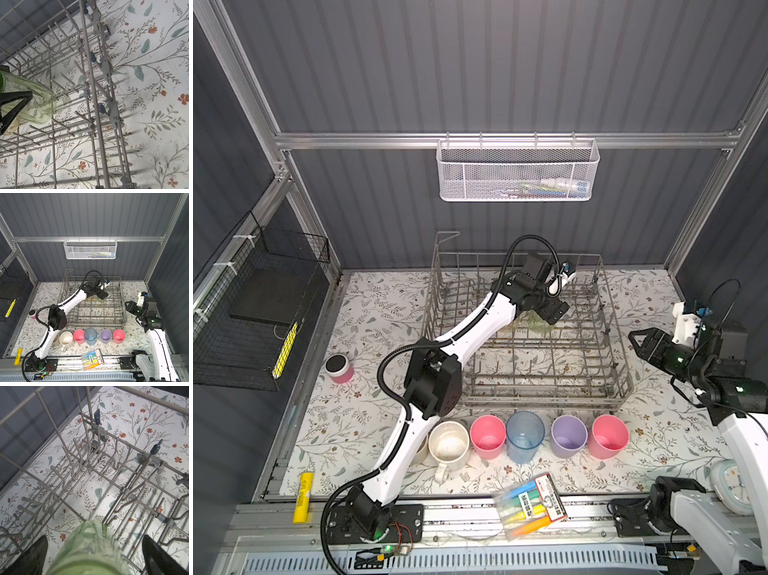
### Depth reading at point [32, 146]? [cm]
41.4

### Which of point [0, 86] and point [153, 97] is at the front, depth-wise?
point [0, 86]

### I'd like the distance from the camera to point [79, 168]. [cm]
34.4

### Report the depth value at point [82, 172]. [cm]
33.9

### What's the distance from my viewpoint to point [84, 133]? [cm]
36.8

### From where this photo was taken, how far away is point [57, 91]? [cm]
44.6

